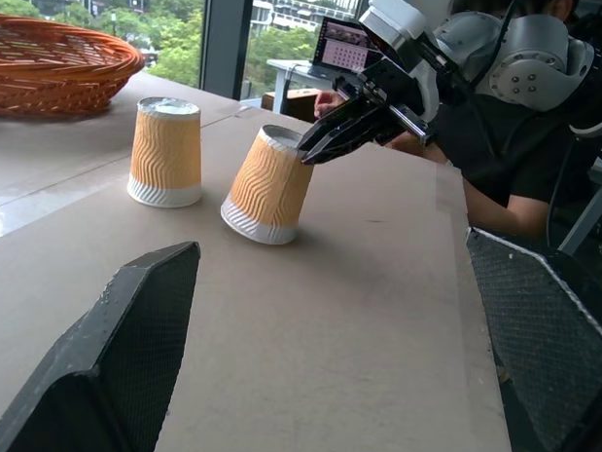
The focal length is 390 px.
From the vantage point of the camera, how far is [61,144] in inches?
16.01

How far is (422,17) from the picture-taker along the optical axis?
0.882 feet

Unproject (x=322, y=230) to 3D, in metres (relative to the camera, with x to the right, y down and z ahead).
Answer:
(0.021, 0.005, 0.377)

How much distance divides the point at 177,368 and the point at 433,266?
12.58 inches

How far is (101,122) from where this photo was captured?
48.0 centimetres

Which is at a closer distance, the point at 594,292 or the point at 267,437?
the point at 594,292

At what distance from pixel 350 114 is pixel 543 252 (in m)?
0.25

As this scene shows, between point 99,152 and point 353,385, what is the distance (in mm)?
353

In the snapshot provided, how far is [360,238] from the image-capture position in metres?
0.38

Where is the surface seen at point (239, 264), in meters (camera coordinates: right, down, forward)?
(-0.048, 0.031, 0.303)

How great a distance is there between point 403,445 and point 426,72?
9.89 inches

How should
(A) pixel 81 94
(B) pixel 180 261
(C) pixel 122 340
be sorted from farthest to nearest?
(A) pixel 81 94
(B) pixel 180 261
(C) pixel 122 340

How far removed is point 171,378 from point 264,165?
0.813ft

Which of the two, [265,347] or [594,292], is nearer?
[594,292]

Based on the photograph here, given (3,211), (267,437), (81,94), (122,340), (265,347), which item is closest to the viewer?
(122,340)

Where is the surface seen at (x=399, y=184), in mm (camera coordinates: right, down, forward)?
(133, -56, 523)

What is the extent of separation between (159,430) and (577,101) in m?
0.38

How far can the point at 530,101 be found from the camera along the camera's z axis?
0.33m

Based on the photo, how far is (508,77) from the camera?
12.56 inches

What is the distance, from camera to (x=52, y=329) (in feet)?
0.69

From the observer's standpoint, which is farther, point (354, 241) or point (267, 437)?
point (354, 241)

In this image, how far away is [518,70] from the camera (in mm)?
312

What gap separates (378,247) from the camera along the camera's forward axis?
371mm
